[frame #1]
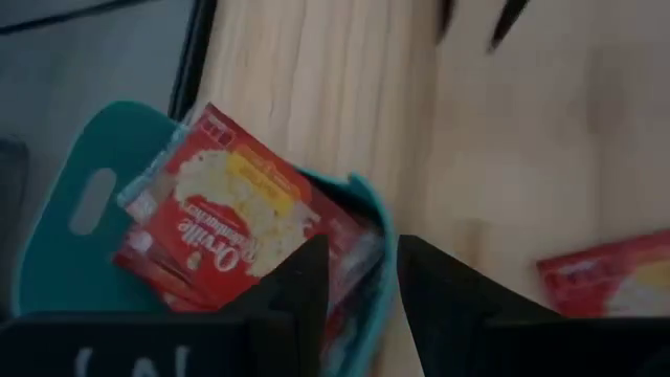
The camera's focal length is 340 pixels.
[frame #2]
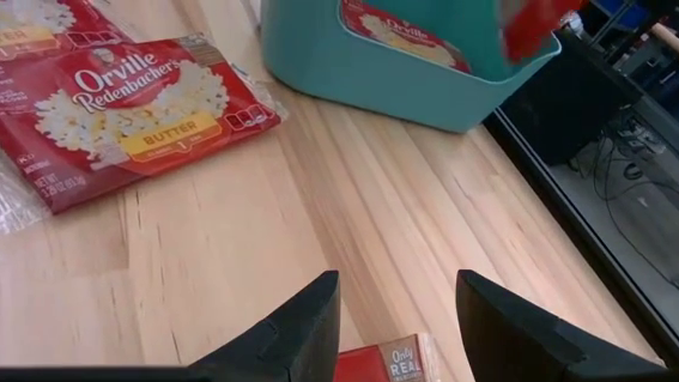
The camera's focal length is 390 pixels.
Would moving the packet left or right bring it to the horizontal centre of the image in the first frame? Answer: Right
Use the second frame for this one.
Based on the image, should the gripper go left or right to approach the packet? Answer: Left
